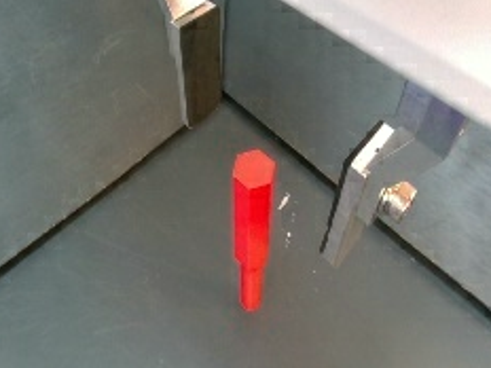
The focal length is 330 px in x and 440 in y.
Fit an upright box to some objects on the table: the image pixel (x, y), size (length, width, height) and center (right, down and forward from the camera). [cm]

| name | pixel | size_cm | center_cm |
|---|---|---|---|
| red hexagonal peg | [252, 172] | [2.2, 1.9, 10.0] | [0.3, 3.8, 20.6] |

